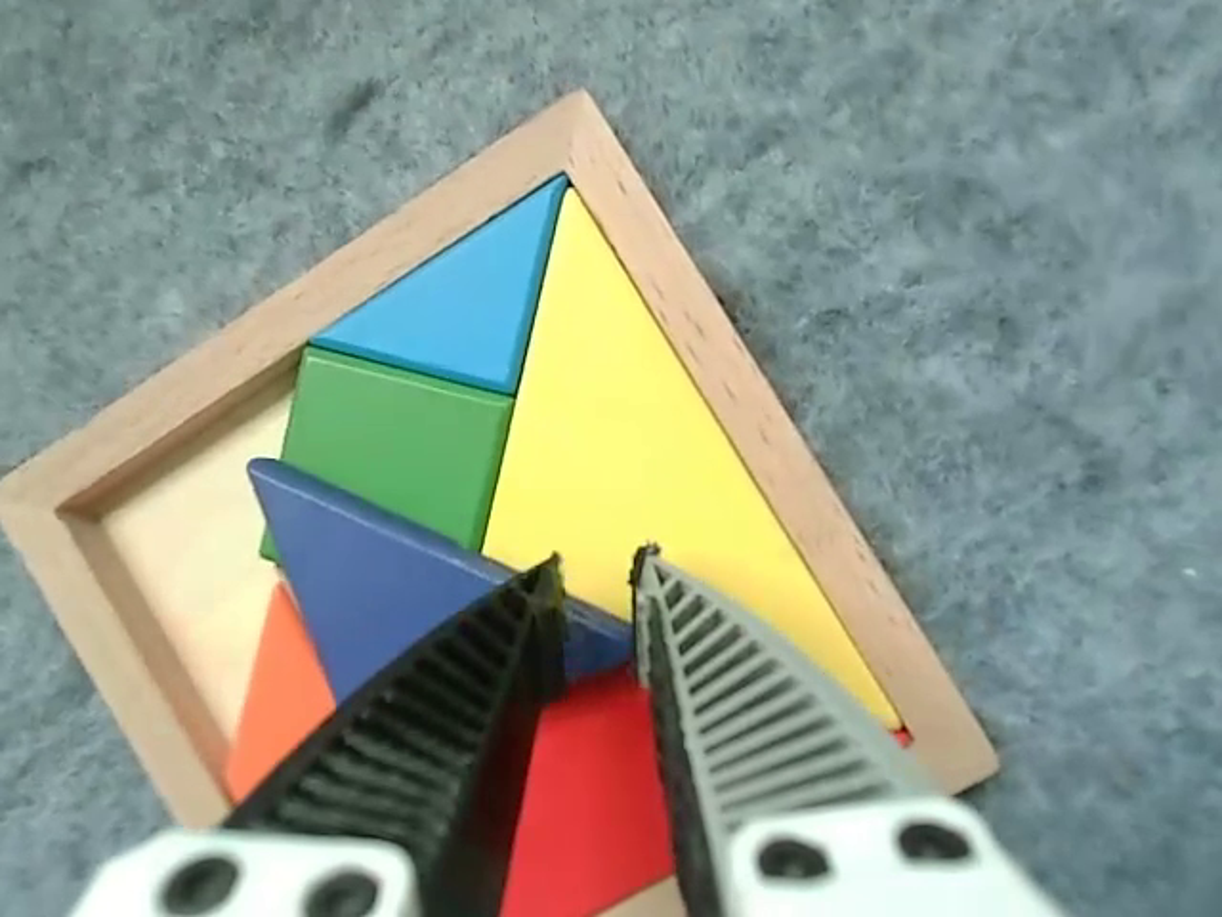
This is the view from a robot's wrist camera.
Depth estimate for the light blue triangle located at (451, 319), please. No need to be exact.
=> 13 centimetres
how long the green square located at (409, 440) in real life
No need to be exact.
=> 3 centimetres
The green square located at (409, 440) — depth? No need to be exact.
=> 13 centimetres
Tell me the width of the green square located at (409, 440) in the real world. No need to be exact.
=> 2 centimetres
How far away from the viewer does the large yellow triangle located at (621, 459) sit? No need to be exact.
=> 13 centimetres
